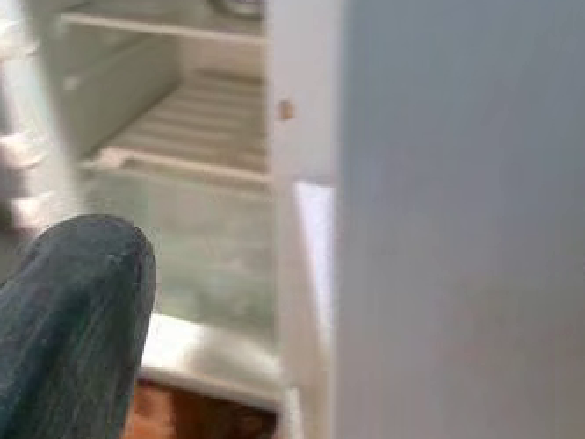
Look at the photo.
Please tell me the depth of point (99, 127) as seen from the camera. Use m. About 0.879 m
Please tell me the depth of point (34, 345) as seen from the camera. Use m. About 0.067 m
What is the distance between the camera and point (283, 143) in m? About 0.526 m
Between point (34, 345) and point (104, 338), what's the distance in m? About 0.013 m
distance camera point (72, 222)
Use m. About 0.097 m
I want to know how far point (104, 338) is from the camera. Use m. About 0.080 m
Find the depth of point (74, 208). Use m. About 0.868 m
